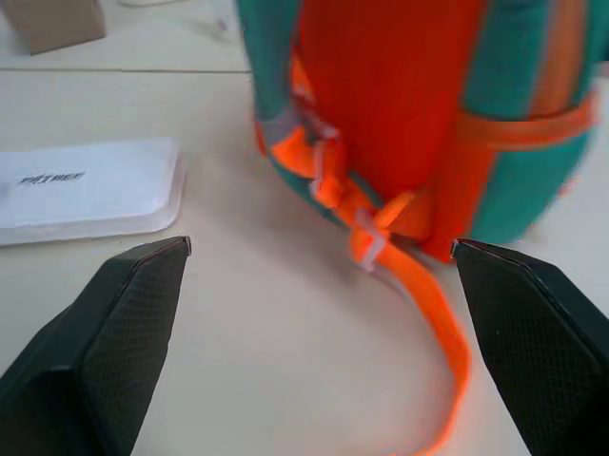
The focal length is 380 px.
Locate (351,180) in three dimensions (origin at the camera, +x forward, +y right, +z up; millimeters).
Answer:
(217, 30, 27)

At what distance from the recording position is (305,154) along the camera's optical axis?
0.208 m

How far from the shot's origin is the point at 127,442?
6.6 centimetres

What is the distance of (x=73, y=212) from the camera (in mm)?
219

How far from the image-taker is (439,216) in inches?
6.96

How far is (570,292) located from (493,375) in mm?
26

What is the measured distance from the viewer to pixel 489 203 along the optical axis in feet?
0.527

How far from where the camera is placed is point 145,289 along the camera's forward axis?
7.3 cm

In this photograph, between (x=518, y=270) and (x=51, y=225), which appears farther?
(x=51, y=225)

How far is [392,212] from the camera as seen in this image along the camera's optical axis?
0.183m

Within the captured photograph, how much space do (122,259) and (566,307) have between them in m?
0.081

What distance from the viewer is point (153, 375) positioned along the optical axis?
0.255 feet

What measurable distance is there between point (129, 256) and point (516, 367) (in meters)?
0.080

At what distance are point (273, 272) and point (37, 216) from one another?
0.471 feet

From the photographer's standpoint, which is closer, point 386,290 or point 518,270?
point 518,270

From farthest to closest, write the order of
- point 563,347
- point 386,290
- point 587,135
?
point 386,290
point 587,135
point 563,347

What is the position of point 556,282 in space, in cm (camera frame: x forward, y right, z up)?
(6.8, 4.7, -1.0)

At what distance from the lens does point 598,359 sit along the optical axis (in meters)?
0.055

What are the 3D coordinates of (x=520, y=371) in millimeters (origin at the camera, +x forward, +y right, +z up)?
(70, 42, -27)

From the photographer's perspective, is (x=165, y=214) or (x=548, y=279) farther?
(x=165, y=214)

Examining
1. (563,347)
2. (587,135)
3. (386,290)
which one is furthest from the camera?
(386,290)

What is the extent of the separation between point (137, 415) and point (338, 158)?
167mm
